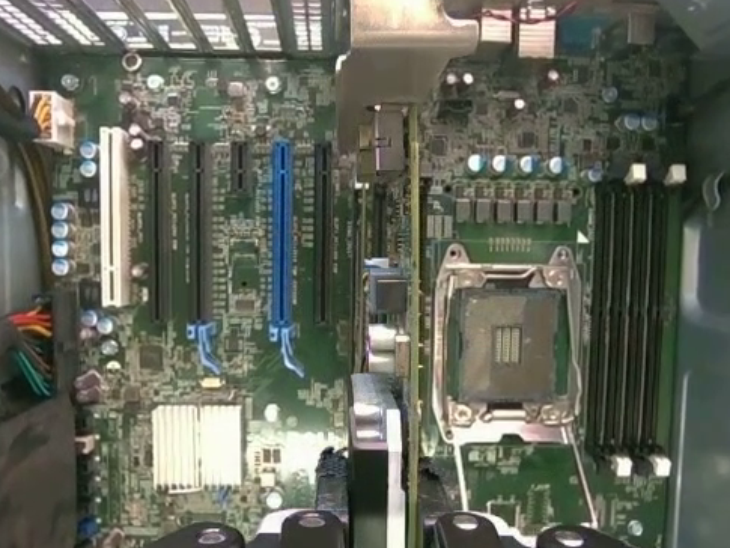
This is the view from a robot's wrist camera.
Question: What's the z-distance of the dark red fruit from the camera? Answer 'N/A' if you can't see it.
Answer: N/A

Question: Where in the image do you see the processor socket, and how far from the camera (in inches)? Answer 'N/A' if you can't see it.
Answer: [503, 342], 12.1 inches

